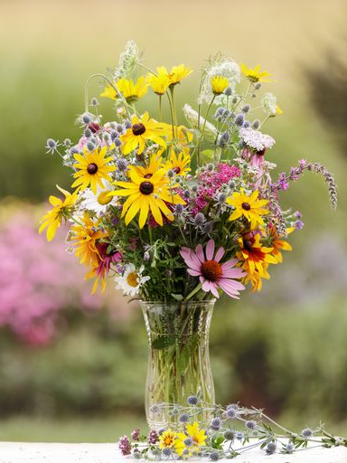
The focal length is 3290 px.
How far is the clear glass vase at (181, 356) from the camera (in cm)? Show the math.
Edges: (155, 301), (159, 428)
True span ≈ 16.8 cm
Apparent span = √((159 - 155)² + (428 - 301)²) = 127 px
Depth = focal length · true span / apparent span = 3290 · 16.8 / 127 = 435.2 cm
